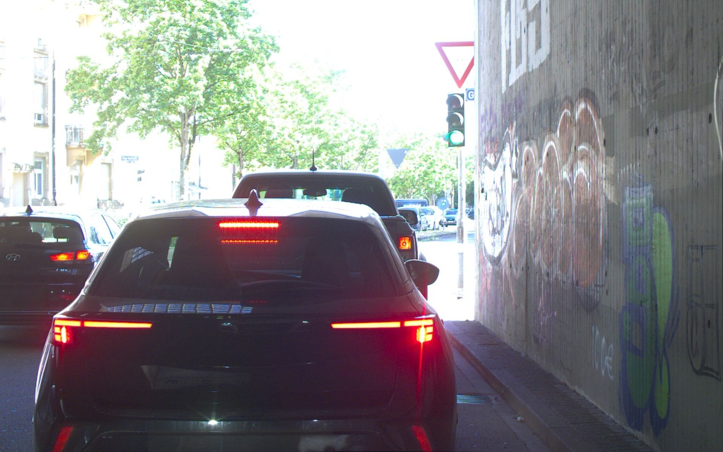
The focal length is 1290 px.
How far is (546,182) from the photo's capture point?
11.4 meters

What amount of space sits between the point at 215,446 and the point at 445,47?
48.8 ft

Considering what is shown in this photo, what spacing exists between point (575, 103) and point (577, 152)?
0.39 m

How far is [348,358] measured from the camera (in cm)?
502

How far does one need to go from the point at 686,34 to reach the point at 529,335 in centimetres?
584

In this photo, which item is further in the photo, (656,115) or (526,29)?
(526,29)

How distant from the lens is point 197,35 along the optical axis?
5342 cm

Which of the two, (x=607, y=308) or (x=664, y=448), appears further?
(x=607, y=308)

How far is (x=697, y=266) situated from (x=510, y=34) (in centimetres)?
735

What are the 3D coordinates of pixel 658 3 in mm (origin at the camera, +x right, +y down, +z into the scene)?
(1722, -1244, 7437)

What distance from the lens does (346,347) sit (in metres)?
5.04

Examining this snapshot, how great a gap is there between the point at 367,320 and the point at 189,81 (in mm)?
51419

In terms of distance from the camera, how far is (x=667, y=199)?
23.8 feet

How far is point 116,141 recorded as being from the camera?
220ft

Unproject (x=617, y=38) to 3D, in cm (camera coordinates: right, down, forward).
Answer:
(171, -120, 854)

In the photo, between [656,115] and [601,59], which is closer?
[656,115]

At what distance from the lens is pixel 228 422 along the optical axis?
195 inches

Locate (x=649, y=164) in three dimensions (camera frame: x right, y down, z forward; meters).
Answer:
(1.73, -0.34, 7.70)

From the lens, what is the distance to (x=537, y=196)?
11803mm

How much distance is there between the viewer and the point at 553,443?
8319 millimetres

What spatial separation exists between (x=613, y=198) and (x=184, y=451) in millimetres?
4557

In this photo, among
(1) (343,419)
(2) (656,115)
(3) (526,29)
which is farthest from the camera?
(3) (526,29)

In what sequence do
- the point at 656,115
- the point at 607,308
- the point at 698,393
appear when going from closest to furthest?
the point at 698,393 < the point at 656,115 < the point at 607,308
